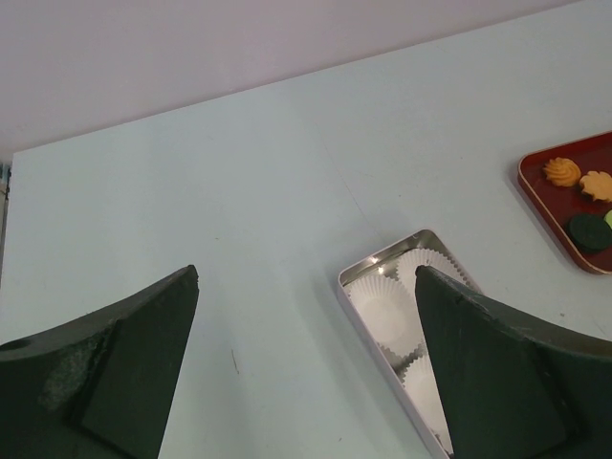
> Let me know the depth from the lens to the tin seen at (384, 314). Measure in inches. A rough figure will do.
15 inches
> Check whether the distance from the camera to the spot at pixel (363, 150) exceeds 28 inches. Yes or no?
No
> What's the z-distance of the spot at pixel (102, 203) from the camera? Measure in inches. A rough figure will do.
19 inches
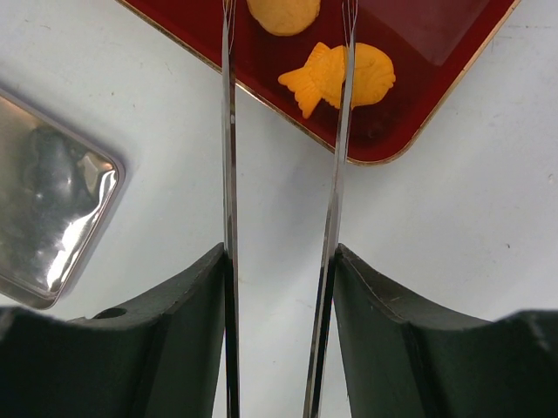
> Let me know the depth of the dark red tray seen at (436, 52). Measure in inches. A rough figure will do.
8 inches
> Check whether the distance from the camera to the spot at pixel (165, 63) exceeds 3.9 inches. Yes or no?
Yes
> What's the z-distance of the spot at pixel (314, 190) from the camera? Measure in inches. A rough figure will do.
9 inches
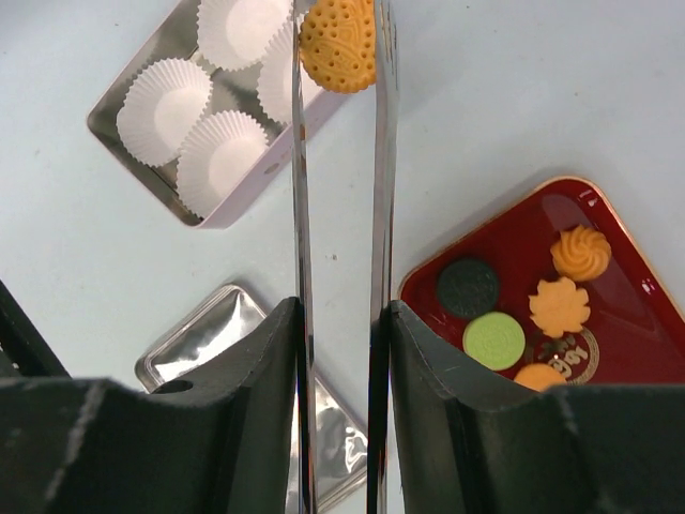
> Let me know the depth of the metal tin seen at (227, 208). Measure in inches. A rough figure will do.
12 inches
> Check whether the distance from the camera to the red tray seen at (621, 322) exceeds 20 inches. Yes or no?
No
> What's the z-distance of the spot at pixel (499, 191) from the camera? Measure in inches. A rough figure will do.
12 inches
